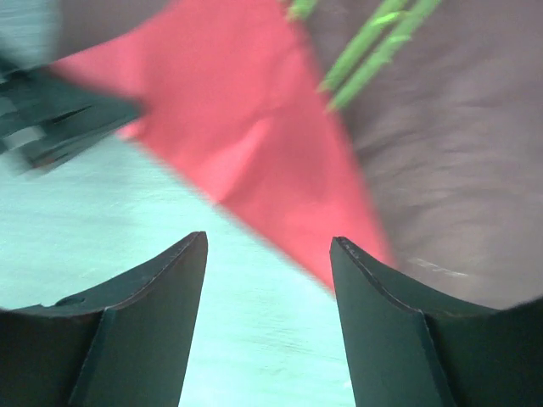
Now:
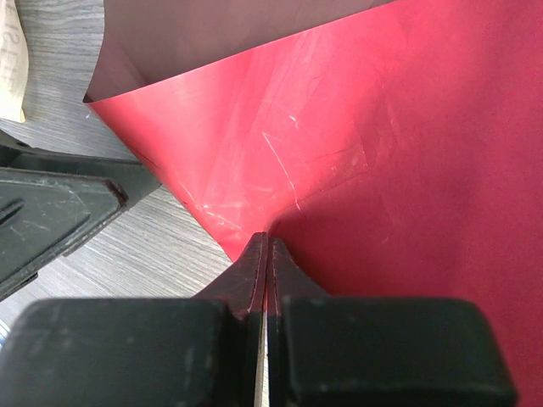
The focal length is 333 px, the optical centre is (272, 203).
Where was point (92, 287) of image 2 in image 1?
[7, 227]
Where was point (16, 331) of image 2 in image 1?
on the gripper
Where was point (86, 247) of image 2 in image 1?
[3, 189]
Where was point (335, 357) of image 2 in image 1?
on the gripper
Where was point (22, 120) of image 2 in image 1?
out of view
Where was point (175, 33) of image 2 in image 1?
[86, 19]
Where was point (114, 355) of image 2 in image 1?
on the gripper
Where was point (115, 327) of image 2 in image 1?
on the gripper
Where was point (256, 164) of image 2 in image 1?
[139, 78]
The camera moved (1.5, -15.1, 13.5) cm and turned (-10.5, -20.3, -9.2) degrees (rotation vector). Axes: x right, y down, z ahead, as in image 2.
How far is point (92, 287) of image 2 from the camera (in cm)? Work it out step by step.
Match in image 1: (7, 227)
Lens distortion: small
Corrected for the turn = (7, 227) rotated by (10.5, 20.3, 9.2) degrees = (164, 139)
Shift in y = 139 − 287 = -148 px
Pixels from centre = 139 − 203 = -64 px
Depth = (focal length × move down − pixels from centre × move ahead) / shift = (333 × (-15.1) − (-64) × 13.5) / (-148) = (-5028.3 − (-864)) / (-148) = -4164.3 / (-148) = 28.1 cm
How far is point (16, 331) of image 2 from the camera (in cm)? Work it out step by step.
Match in image 1: it moves with the camera, so can't triangulate
Estimated depth ≈ 3.3 cm
